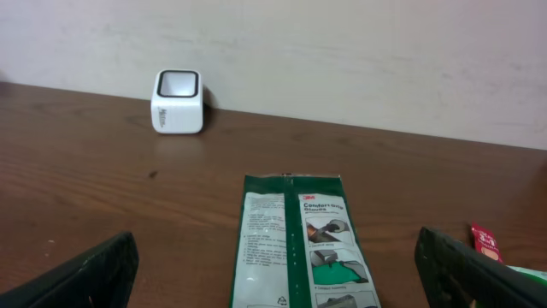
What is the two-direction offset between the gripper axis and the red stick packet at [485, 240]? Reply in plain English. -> Shift 10.1 inches to the right and 6.4 inches down.
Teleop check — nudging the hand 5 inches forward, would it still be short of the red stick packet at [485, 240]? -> yes
